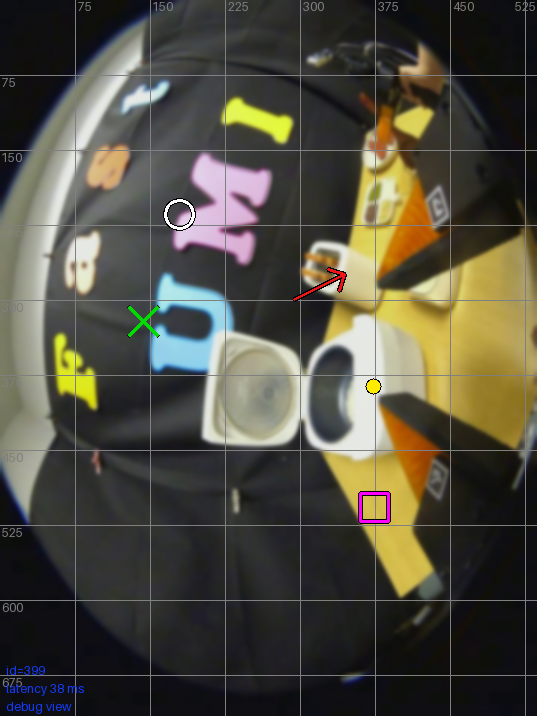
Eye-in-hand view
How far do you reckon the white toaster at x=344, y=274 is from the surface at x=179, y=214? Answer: 598 mm
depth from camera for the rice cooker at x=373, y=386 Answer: 288 mm
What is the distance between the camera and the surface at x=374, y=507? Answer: 423 mm
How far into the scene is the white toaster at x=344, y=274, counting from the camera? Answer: 465 mm
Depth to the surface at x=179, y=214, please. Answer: 608 mm
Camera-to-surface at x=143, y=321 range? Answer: 690 mm
